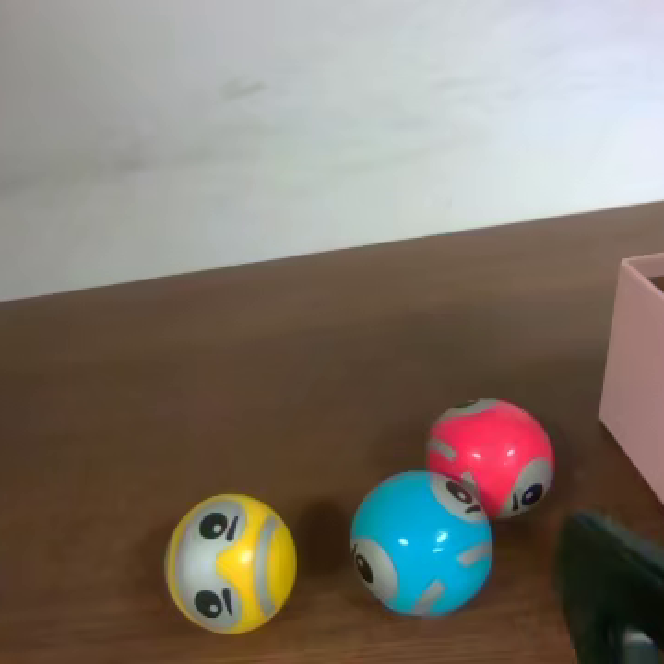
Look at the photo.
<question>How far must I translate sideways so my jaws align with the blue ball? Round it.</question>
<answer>Right 2 in</answer>
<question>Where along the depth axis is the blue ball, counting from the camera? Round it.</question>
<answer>9 in</answer>
